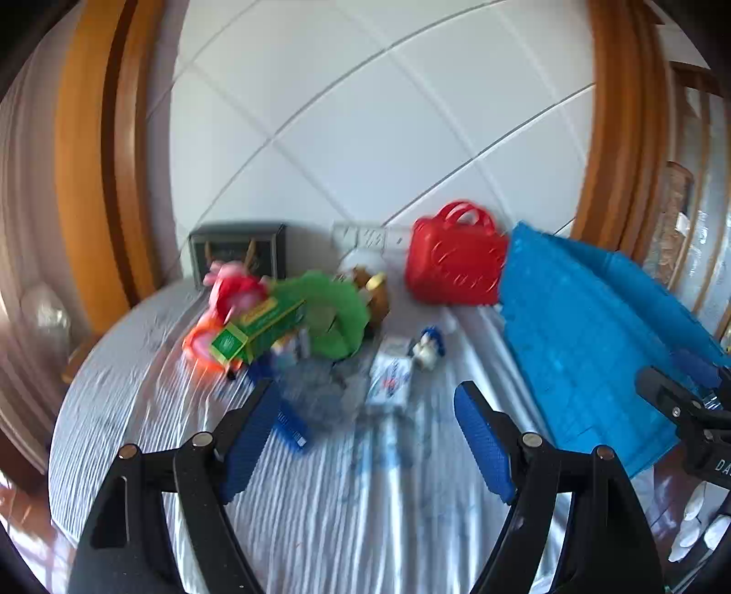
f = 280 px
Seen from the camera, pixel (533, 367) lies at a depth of 50.7 centimetres.
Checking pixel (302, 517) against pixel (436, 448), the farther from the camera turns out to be pixel (436, 448).
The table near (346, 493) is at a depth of 33.9 centimetres.
